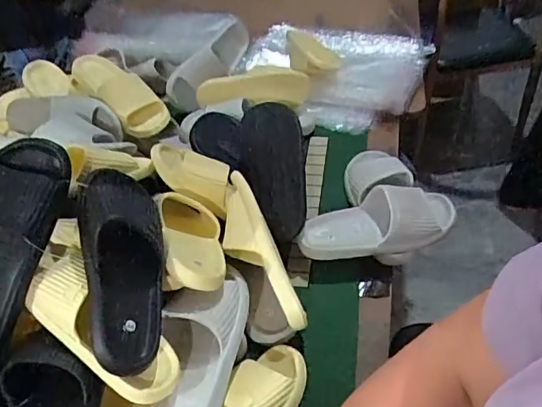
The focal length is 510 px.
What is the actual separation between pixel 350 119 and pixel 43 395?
2.636 feet

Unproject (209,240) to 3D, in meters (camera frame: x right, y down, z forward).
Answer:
(-0.095, 0.057, 0.785)

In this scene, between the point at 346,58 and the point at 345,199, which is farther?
the point at 346,58

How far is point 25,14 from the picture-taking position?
4.315ft

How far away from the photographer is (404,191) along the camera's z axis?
89.1cm

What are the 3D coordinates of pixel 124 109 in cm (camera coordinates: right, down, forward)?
(-30.5, -19.5, 105.9)

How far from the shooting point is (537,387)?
23.7cm

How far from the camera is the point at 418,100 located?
1185 mm

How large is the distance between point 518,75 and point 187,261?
84.87 inches

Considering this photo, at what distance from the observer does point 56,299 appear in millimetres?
637

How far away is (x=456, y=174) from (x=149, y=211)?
59.41 inches

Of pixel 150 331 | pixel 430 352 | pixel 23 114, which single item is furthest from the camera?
pixel 23 114

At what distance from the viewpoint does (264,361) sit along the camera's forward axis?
2.361 ft

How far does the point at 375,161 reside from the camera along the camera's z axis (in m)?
1.01

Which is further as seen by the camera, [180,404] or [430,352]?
[180,404]

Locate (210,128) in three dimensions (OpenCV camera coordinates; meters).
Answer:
(-0.117, -0.143, 0.975)

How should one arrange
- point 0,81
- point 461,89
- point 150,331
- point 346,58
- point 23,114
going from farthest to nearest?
point 461,89 → point 0,81 → point 346,58 → point 23,114 → point 150,331

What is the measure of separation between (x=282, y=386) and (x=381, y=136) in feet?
2.20

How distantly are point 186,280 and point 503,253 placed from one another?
1.40 meters

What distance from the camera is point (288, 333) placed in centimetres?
75.4

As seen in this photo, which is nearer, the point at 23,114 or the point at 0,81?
the point at 23,114

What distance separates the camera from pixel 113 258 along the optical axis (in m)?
0.62

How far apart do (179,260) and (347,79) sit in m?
0.68
